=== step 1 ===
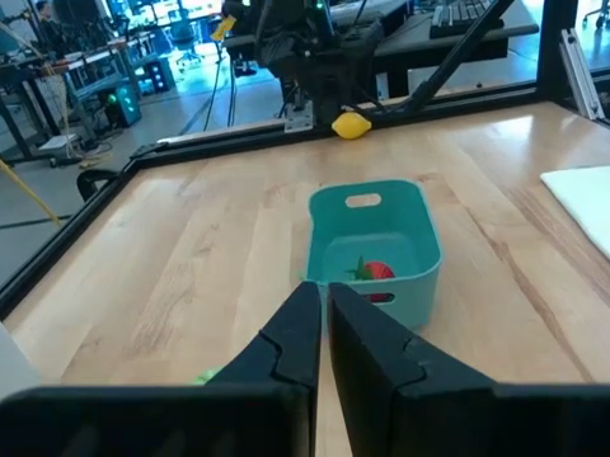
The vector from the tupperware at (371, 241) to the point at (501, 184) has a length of 18.2cm.
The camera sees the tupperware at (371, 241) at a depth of 41.5cm.
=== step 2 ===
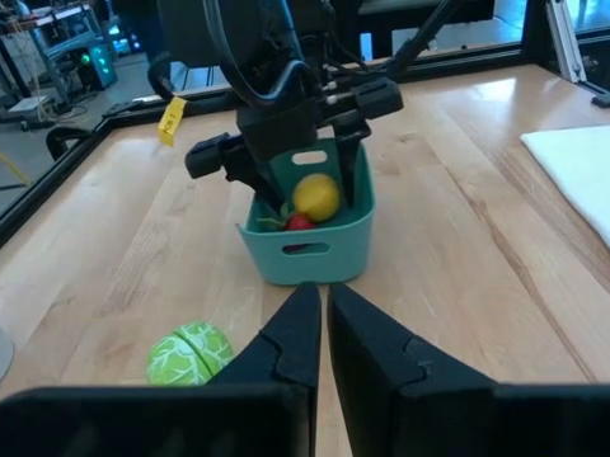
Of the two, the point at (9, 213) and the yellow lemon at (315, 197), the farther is the point at (9, 213).
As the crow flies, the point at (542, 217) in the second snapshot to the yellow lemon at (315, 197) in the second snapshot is 19.1cm.
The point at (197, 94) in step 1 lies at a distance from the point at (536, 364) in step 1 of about 525.1cm.
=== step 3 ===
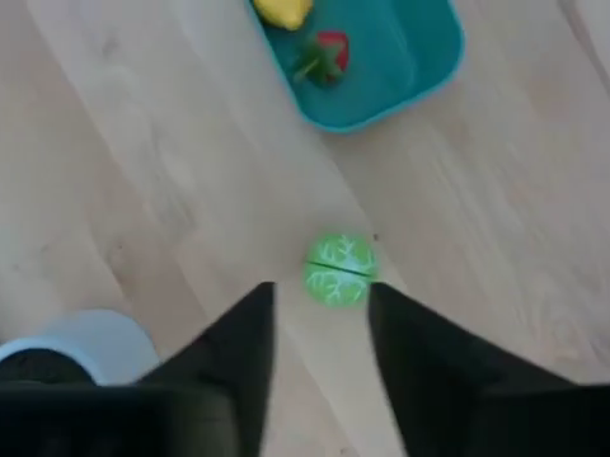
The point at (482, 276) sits 29.9cm from the camera.
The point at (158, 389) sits 3.5cm from the camera.
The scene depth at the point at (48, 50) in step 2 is 396.0cm.
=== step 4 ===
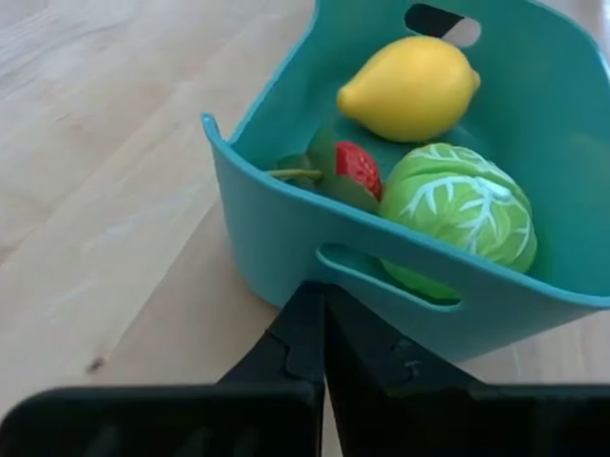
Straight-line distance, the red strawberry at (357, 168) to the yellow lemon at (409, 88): 5.4cm.
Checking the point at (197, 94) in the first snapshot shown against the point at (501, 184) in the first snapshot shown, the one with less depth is the point at (501, 184) in the first snapshot shown.
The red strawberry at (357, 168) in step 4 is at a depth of 13.4cm.
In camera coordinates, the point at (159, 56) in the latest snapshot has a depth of 21.3cm.
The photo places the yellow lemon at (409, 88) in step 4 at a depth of 16.5cm.
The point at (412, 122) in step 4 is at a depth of 17.0cm.
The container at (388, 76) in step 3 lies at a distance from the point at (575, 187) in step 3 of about 15.2cm.
